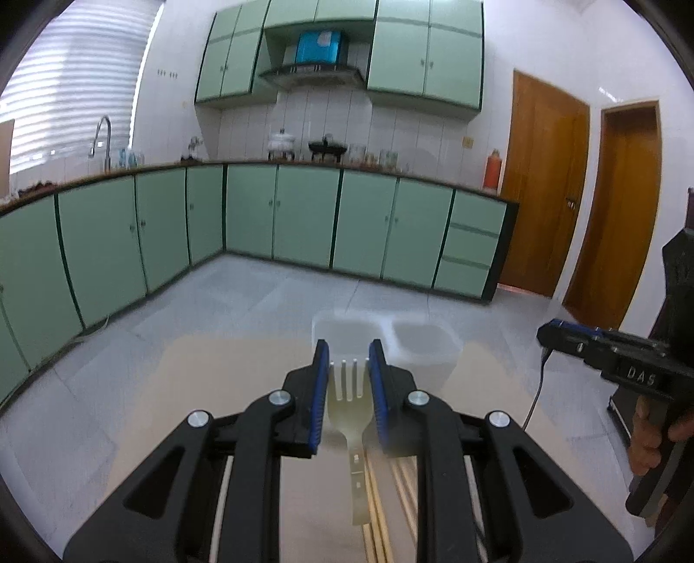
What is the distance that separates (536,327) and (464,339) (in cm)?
74.1

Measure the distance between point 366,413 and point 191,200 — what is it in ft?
6.101

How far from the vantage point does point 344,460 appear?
238mm

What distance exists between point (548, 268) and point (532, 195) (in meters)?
0.723

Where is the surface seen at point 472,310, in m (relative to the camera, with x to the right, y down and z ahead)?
(0.845, 0.180, 1.689)

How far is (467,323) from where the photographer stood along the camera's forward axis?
1529mm

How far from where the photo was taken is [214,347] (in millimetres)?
365

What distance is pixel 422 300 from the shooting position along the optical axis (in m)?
1.729

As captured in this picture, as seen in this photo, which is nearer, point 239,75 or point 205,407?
point 205,407

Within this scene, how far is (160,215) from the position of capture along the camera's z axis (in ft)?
4.060

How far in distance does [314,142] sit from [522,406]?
6.444 feet

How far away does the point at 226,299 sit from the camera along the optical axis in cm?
143.3

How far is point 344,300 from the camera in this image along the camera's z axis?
1.615 metres

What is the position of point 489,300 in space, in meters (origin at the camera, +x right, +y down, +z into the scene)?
(1.015, 0.121, 1.743)

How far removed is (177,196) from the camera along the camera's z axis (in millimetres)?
1351

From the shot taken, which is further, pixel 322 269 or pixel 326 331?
pixel 322 269

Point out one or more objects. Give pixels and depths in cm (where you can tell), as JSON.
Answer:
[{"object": "wooden door", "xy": [542, 186], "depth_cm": 176.7}, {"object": "white two-compartment holder", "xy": [427, 353]}, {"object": "pale plastic fork", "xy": [349, 407], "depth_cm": 11.8}]

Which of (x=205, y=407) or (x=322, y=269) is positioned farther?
(x=322, y=269)
